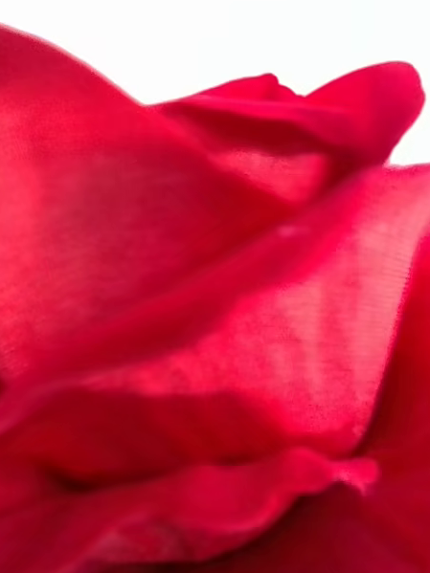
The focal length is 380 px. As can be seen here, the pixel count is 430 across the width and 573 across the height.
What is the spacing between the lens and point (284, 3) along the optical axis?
0.325 meters

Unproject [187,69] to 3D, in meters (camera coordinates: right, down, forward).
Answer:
(-0.022, -0.175, 0.299)

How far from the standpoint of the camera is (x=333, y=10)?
1.130ft

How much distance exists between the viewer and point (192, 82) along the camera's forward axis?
301mm

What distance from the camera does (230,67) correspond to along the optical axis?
31.1 cm

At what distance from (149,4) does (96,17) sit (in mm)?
44

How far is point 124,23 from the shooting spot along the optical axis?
27.9cm

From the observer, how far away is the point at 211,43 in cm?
30.4

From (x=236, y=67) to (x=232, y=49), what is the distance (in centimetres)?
1.5

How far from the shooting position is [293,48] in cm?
33.2

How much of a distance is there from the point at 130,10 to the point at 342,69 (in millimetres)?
198

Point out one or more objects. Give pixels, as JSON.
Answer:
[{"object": "red rose", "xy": [214, 340]}]

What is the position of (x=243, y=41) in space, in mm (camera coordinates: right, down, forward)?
(24, -207, 314)

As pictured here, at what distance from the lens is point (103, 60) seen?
0.274 metres

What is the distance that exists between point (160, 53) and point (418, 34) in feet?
0.918
